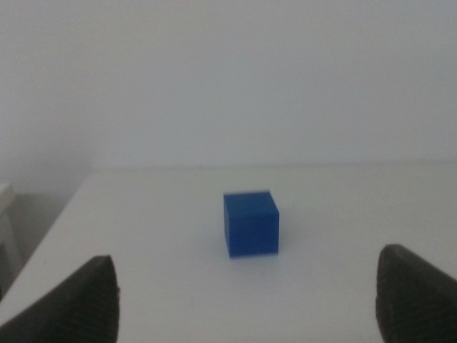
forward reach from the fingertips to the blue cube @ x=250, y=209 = 30.5 cm.
